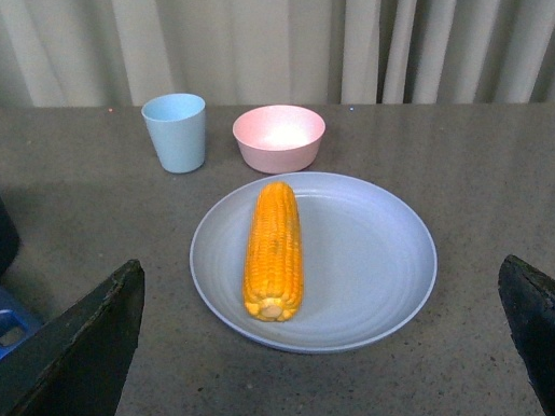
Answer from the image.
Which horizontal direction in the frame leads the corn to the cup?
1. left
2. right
1
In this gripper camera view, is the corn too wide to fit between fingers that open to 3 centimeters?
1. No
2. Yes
2
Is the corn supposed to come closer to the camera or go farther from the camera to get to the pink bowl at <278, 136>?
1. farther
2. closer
1
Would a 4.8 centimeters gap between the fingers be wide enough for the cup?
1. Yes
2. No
2
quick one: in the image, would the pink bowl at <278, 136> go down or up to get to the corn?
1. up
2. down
2
